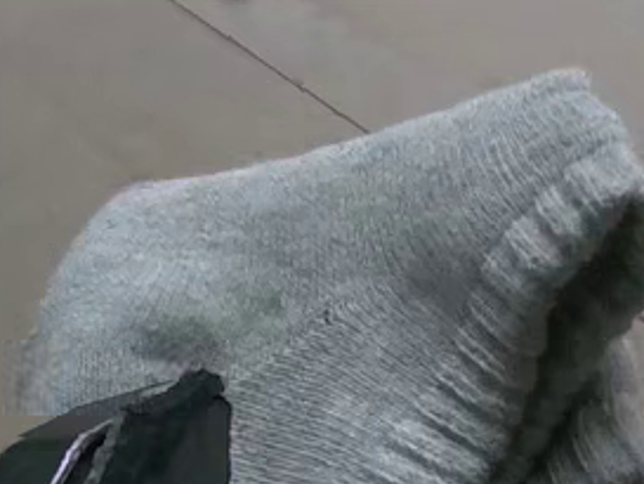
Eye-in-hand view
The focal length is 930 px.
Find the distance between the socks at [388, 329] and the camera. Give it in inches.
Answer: 4.2 inches
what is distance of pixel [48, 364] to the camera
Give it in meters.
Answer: 0.132 meters
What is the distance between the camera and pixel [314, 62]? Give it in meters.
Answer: 0.214 meters
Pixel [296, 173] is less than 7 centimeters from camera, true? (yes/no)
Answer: no
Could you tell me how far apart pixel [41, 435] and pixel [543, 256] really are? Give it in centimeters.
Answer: 5.1 centimeters
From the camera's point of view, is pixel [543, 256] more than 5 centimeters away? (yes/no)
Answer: yes
